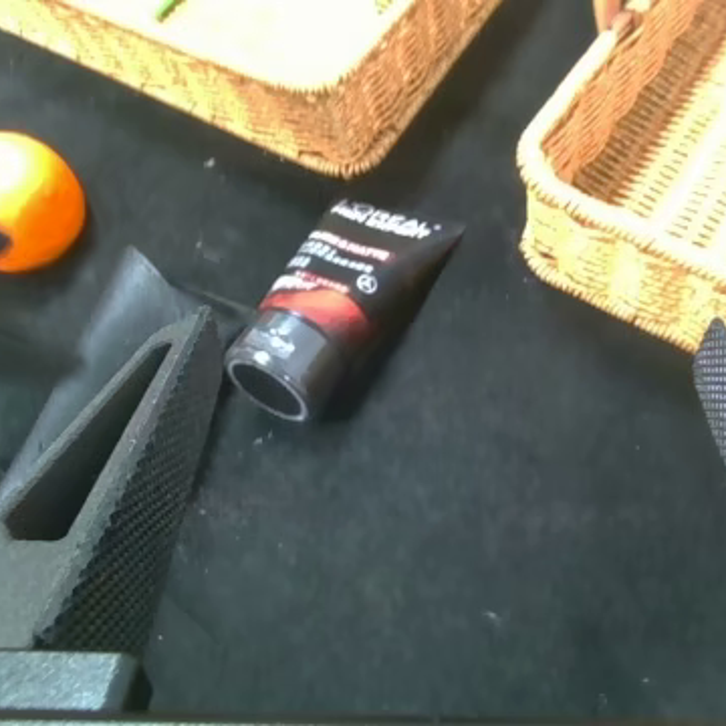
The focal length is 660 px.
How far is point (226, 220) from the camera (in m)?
0.37
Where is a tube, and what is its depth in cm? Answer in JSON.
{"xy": [343, 295], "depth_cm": 29.5}
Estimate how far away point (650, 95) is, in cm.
34.2
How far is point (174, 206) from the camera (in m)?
0.38
